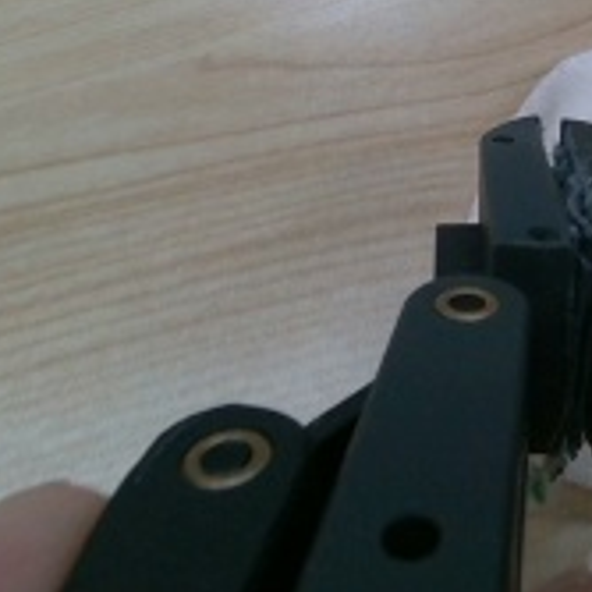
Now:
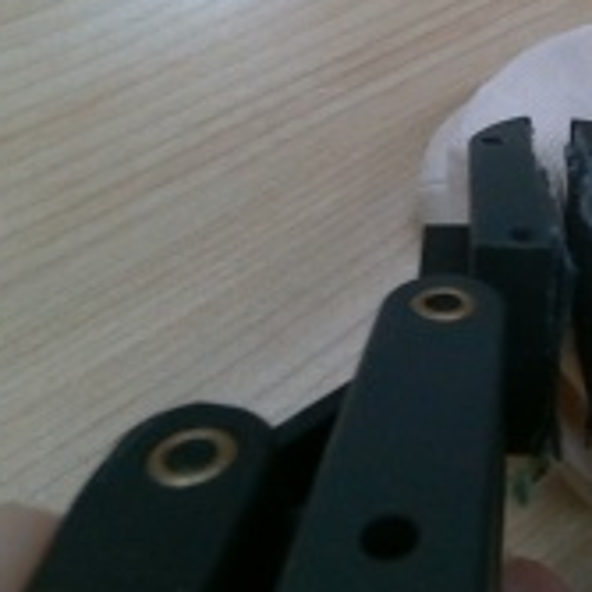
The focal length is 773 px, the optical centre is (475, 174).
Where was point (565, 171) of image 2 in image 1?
moved
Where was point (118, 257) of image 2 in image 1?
out of view
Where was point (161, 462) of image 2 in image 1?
on the gripper
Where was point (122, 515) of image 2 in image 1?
on the gripper
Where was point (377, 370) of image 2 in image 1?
on the gripper
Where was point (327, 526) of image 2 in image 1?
on the gripper
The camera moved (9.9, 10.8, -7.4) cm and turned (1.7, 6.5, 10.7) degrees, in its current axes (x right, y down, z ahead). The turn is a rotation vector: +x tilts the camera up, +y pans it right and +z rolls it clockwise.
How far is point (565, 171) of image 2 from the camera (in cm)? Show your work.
In image 1: it moved, so can't triangulate
Depth ≈ 10.6 cm
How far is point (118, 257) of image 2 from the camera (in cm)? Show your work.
In image 1: out of view, so can't triangulate
Depth ≈ 13.0 cm
